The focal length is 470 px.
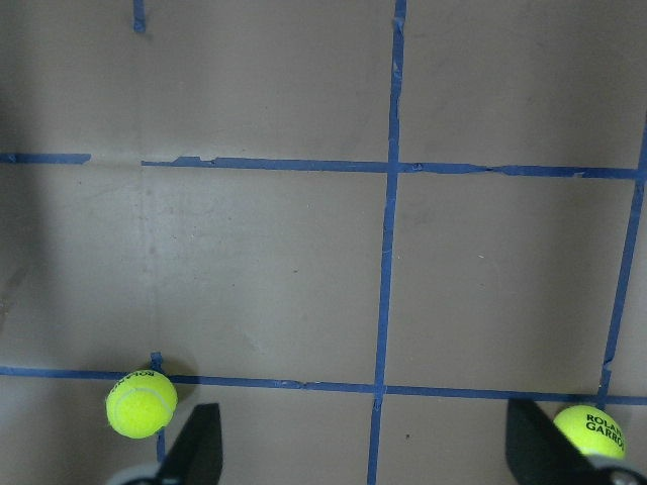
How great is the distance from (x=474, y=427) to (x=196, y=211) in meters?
0.380

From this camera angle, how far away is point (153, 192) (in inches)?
18.64

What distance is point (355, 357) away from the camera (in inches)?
19.79

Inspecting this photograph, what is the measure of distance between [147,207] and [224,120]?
121 millimetres

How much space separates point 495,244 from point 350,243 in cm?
14.6

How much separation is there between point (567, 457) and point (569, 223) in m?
0.399

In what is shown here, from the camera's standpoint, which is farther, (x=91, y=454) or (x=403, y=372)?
(x=91, y=454)

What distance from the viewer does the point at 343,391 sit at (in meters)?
0.512

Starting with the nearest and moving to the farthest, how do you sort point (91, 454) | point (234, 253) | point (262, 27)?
point (262, 27) < point (234, 253) < point (91, 454)

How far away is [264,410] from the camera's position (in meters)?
0.522

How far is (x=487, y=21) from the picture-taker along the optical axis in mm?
424

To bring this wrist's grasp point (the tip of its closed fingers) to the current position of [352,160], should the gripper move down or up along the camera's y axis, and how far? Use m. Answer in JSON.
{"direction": "up", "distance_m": 0.138}

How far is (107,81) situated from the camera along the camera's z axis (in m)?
0.451

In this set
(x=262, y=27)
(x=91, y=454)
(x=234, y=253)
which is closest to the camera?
(x=262, y=27)

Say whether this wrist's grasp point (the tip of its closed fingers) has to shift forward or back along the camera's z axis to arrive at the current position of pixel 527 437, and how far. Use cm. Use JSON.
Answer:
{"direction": "back", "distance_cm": 3.0}

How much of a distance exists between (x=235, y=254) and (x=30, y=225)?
21.7 centimetres

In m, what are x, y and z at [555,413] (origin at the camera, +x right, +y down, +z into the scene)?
(0.245, 0.190, 0.506)

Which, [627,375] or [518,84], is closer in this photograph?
[518,84]

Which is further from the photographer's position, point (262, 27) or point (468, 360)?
point (468, 360)

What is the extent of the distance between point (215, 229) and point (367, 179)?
0.163m

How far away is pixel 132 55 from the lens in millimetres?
445

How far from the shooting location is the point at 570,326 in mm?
484

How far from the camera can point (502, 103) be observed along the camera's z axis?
43.9 centimetres

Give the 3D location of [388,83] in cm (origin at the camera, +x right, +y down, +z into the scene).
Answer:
(5.6, -14.7, 44.0)

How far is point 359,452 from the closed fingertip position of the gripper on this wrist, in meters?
0.411

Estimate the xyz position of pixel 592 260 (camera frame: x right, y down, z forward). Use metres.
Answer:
(0.264, 0.021, 0.468)

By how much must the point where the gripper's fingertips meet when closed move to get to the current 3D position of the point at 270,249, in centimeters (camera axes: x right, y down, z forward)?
(-7.2, -5.0, 32.1)
